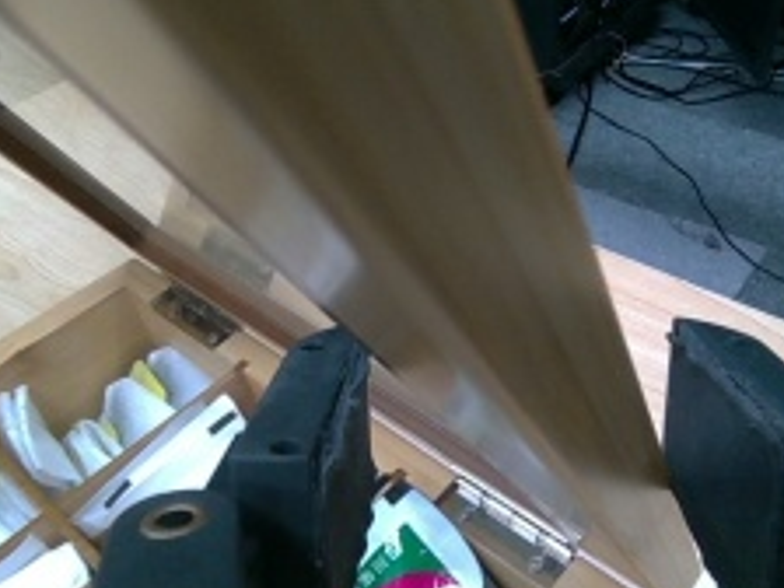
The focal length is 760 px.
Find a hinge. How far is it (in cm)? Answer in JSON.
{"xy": [481, 512], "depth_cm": 20.4}
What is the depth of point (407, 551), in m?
0.203
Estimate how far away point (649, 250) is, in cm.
138.6
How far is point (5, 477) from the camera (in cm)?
24.4
